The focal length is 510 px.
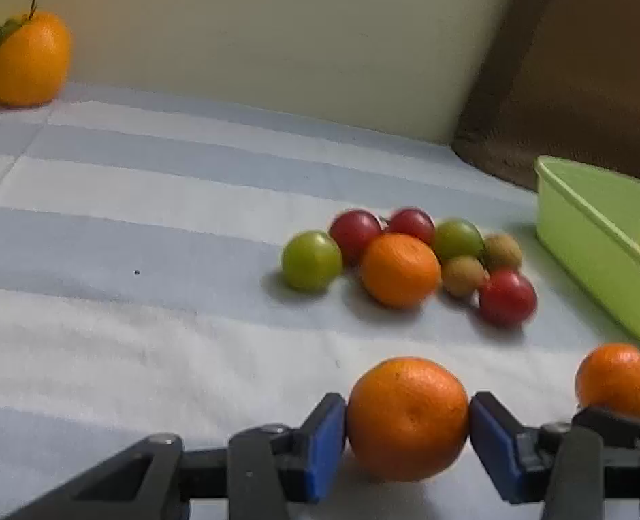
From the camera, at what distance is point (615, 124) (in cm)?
50.0

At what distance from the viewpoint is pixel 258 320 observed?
216 mm

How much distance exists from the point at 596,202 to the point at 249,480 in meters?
0.396

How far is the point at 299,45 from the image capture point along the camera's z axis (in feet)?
1.436

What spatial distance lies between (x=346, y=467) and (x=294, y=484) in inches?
2.86

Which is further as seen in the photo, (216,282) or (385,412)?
(216,282)

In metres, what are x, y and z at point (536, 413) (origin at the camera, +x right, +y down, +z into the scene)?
(0.095, 0.069, 0.204)

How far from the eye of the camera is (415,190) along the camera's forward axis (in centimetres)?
37.0

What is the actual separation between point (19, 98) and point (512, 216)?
406 mm

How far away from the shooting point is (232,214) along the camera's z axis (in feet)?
0.924

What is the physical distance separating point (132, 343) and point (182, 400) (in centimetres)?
3.4

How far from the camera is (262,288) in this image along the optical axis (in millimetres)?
234

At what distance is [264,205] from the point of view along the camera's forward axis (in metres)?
0.297

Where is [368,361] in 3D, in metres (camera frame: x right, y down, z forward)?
(0.020, 0.043, 0.211)

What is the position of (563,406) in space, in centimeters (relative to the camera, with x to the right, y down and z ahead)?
(11.2, 6.9, 21.0)

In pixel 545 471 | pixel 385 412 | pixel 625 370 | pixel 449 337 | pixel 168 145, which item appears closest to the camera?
pixel 545 471

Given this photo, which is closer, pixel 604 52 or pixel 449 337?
pixel 449 337

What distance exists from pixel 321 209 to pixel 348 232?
5.8cm

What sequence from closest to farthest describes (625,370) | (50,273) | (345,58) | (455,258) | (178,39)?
(625,370) < (50,273) < (455,258) < (178,39) < (345,58)

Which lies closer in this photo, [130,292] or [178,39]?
[130,292]

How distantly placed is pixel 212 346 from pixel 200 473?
105 mm

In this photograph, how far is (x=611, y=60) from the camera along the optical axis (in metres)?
0.449

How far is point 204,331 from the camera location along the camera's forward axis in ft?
0.670
